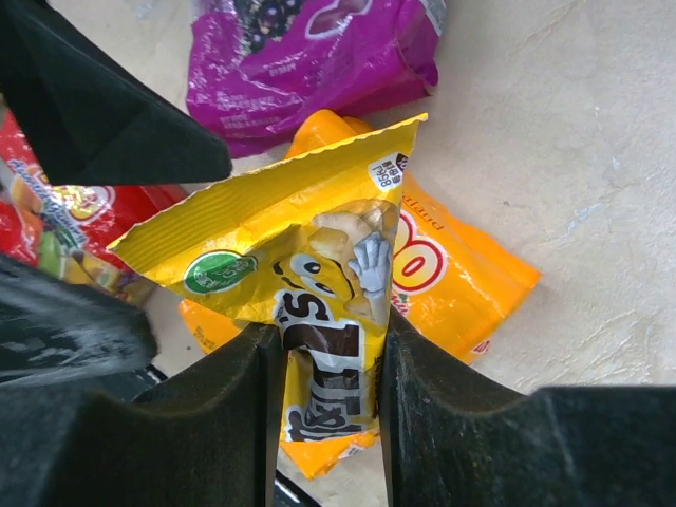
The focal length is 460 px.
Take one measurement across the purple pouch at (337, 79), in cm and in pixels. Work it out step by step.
Physical span: about 13.6 cm
Endpoints: (188, 79), (437, 79)
Span in the image = 437 - 188 = 249 px
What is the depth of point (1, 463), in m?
0.031
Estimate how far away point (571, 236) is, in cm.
22.9
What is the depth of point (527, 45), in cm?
23.3
